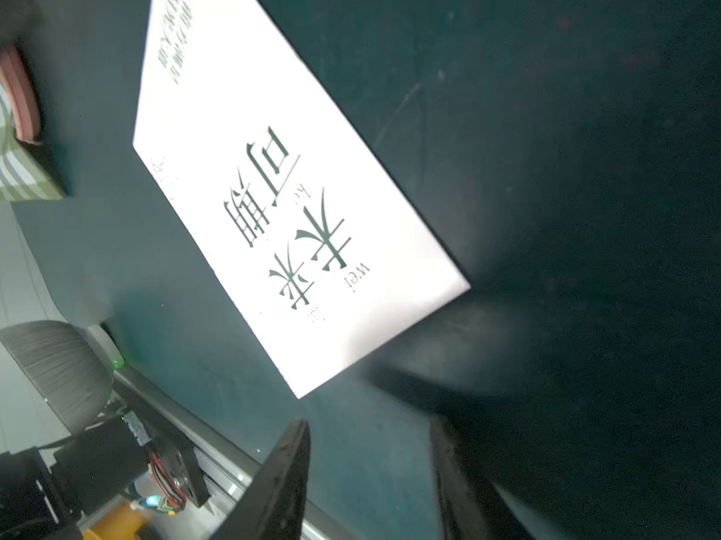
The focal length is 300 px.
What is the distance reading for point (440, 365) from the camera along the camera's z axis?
91 millimetres

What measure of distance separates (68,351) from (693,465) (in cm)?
40.8

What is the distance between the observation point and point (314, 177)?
9.5cm

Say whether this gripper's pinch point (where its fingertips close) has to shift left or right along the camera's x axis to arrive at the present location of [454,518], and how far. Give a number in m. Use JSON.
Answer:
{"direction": "right", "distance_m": 0.020}

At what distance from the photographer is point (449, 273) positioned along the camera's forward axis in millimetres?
80

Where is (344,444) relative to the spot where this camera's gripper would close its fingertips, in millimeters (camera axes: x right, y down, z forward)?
(-8, 22, 38)

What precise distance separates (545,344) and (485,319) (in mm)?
14

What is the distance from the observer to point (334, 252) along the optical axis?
0.10 m

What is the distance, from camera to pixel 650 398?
0.06 meters

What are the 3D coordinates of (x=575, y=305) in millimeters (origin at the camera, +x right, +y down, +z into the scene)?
(47, 7, 66)

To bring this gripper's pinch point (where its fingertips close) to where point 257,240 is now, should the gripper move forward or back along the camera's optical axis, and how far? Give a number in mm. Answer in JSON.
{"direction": "forward", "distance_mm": 25}

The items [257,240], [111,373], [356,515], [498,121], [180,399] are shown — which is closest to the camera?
[498,121]

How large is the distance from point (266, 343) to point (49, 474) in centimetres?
25.5

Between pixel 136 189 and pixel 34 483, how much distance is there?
0.24m

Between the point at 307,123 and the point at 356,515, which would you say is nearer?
the point at 307,123

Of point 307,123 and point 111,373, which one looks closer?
point 307,123

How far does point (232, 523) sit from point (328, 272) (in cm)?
6.5

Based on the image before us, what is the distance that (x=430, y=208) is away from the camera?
0.08 metres

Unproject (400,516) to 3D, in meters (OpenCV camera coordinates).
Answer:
(0.017, 0.096, 0.128)

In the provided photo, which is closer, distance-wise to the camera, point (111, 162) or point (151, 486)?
point (111, 162)

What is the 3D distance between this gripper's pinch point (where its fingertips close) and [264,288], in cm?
6.7

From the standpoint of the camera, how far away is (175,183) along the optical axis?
0.467 feet

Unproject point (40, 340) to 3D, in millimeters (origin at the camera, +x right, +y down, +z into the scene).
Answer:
(-289, 59, 273)

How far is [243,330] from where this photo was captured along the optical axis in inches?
5.97

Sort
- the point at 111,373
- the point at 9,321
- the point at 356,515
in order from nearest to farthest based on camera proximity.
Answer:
the point at 356,515 < the point at 111,373 < the point at 9,321

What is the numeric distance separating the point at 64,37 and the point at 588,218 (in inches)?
9.88

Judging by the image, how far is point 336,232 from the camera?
96mm
